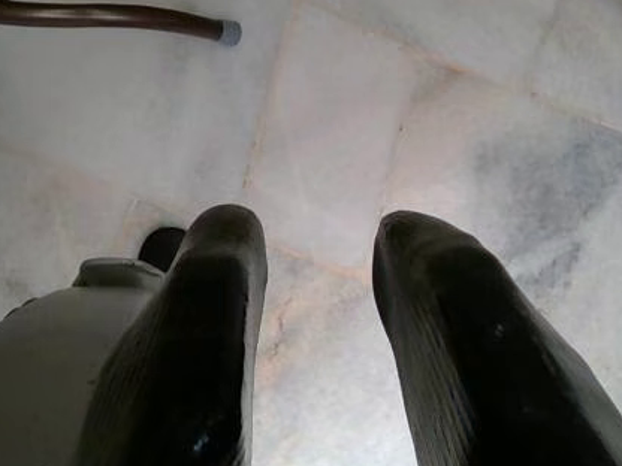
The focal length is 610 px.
How far does the floor at [461, 56] lie from the point of view of this shot?
a) 90.2 in
b) 48.8 in
c) 166.8 in
d) 26.4 in
d
distance from the spot at [289, 66] to the floor at [461, 56]?
a) 7.5 in
b) 11.1 in
a
The spot at [0, 79] to the spot at [407, 159], how far?
a) 17.6 in
b) 47.9 in
c) 79.2 in
d) 29.0 in
a
What's the camera depth reading for the spot at [565, 5]?
a) 26.9 in
b) 45.4 in
a
Say the depth of the spot at [407, 159].
a) 26.2 in
b) 16.2 in
a
How far is it from the spot at [2, 35] over to the spot at [385, 17]?
a) 16.4 in
b) 26.3 in
a
